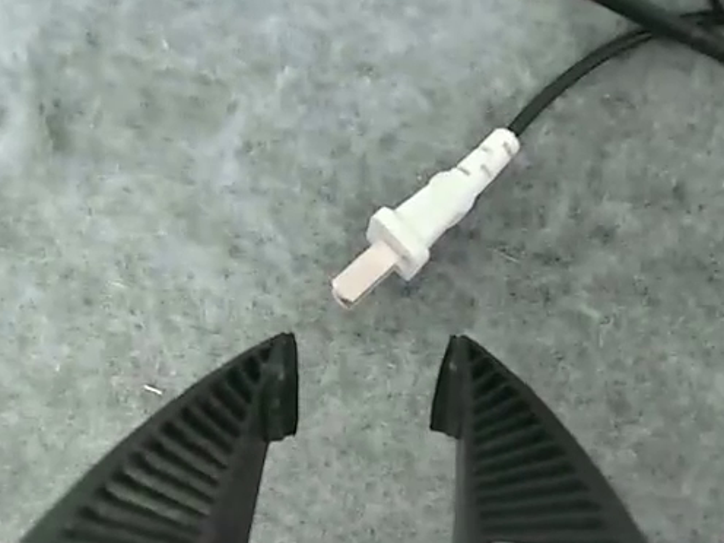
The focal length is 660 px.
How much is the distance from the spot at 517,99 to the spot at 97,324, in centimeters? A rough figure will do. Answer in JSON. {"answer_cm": 11}
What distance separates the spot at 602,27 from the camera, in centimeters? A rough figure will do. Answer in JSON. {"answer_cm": 15}
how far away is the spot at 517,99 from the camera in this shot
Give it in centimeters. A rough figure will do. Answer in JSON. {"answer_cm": 16}
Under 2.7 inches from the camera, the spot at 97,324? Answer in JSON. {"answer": false}
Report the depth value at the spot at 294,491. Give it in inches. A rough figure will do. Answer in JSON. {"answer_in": 6}
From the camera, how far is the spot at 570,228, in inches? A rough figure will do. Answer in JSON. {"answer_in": 6}
